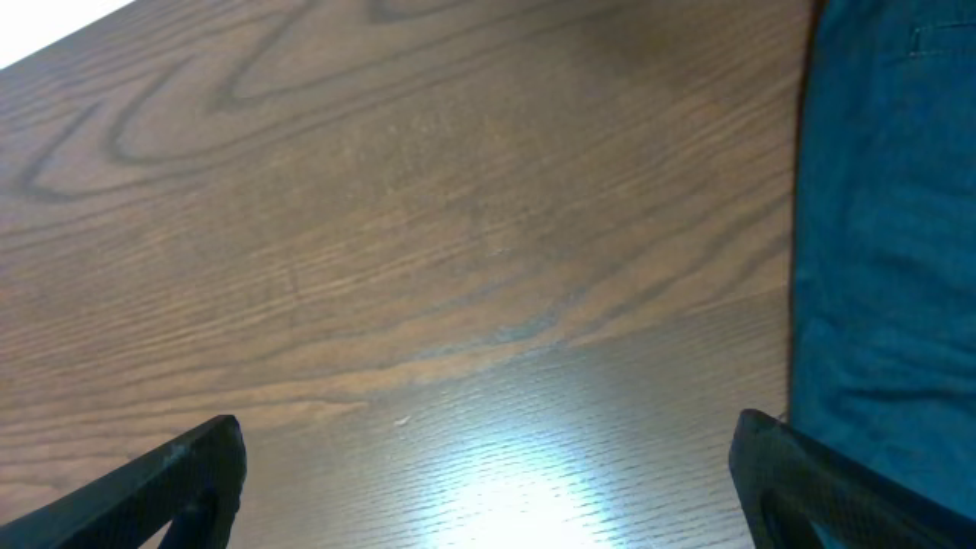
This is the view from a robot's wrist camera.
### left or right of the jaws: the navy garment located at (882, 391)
right

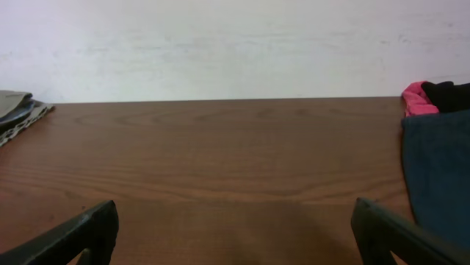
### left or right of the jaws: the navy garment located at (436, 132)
right

